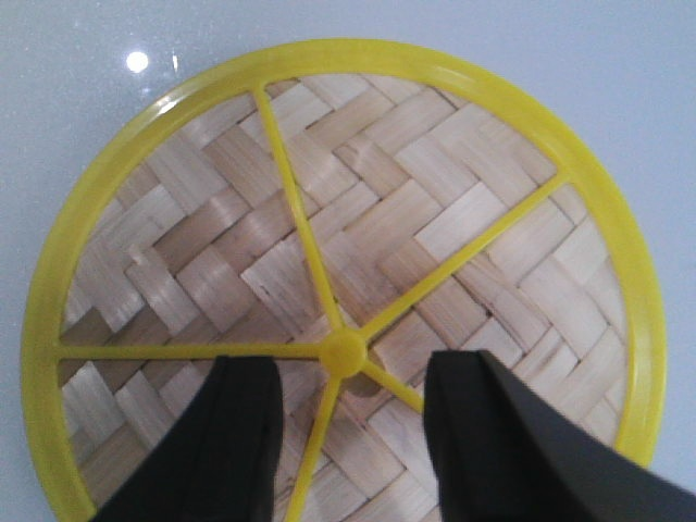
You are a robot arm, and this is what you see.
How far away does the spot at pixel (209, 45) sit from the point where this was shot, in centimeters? 21.3 centimeters
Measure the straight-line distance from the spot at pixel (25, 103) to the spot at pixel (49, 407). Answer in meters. 0.116 meters
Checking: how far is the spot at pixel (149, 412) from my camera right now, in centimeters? 16.9 centimeters
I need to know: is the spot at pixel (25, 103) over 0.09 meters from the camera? Yes
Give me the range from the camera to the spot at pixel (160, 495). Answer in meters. 0.073 meters
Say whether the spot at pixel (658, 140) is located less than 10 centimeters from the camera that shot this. No
